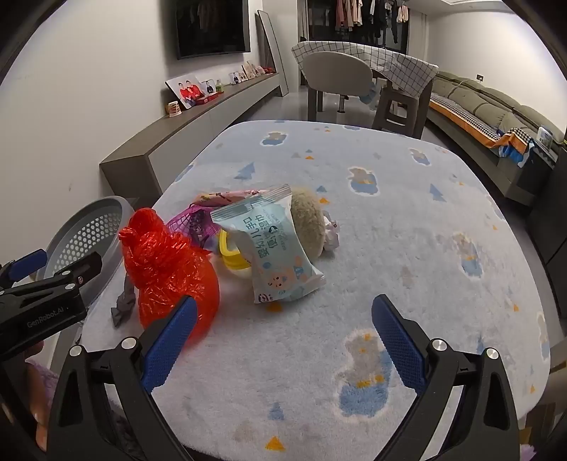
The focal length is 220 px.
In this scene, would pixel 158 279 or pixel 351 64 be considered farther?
pixel 351 64

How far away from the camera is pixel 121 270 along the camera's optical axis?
9.16 inches

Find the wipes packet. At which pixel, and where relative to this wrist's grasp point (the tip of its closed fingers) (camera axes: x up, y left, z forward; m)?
[276,255], offset (0.026, 0.007, 0.048)

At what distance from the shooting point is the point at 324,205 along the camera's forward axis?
11.90 inches

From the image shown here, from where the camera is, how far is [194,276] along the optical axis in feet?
0.58

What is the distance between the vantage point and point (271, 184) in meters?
0.34

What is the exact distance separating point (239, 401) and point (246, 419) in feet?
0.06

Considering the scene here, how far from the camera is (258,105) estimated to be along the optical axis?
2.21m

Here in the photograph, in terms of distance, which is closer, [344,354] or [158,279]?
[158,279]

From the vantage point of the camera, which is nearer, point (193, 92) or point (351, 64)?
point (351, 64)

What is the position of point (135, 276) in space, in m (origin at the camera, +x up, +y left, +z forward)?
(-0.027, 0.118, 0.141)

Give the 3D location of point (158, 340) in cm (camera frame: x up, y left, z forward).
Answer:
(-3.7, 4.8, 6.7)

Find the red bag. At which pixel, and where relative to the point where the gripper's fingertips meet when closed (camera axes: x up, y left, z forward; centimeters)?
(167,273), offset (1.1, 9.6, 2.7)

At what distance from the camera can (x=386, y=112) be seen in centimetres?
131.1

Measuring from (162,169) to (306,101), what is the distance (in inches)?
99.92

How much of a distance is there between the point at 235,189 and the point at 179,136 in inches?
27.75

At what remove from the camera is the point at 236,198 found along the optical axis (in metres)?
0.28

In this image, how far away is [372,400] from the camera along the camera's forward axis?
0.14m
